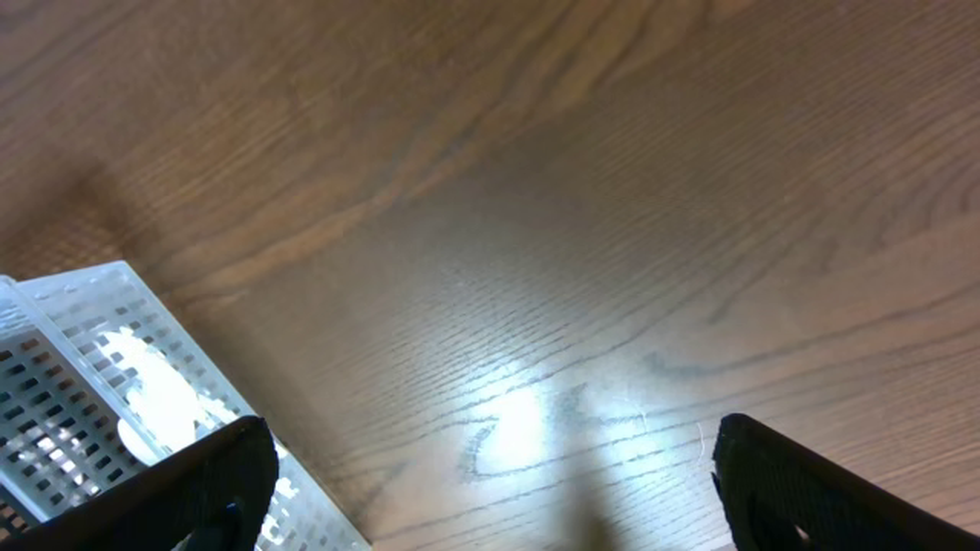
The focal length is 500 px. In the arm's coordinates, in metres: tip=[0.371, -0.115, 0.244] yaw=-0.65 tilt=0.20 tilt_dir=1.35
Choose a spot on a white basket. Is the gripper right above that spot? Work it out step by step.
White basket: pixel (111, 380)
Where the gripper would land: (519, 232)
Error right in the picture ≈ -0.253 m
Error up in the picture ≈ -0.085 m
Picture right, in the arm's axes = (cos(yaw), sin(yaw)) = (cos(-0.65), sin(-0.65)) = (0.796, -0.605)
Picture up, in the arm's axes = (-sin(yaw), cos(yaw)) = (0.605, 0.796)
Move = error right * picture right + error up * picture up = -0.253 * (0.796, -0.605) + (-0.085) * (0.605, 0.796) = (-0.253, 0.085) m
Target = tip + move = (0.371, -0.115) + (-0.253, 0.085) = (0.118, -0.030) m
Distance to move = sqrt((-0.253)^2 + 0.085^2) = 0.267 m
Lined up (within 0.02 m)? 0.267 >= 0.02, so no
